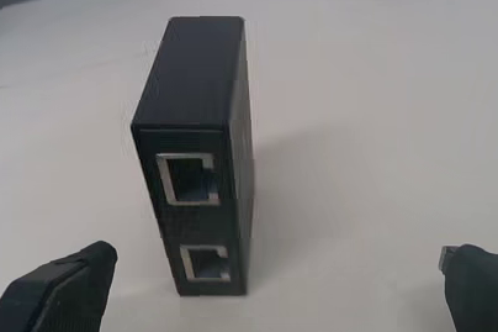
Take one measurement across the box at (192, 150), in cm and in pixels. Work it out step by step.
Physical size ≈ 6.8 cm
Endpoints: (184, 17), (202, 296)
Apparent size = √((202 - 184)² + (296 - 17)²) = 280 px
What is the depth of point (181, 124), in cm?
9.0
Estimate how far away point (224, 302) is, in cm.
12.0
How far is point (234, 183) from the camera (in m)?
0.101
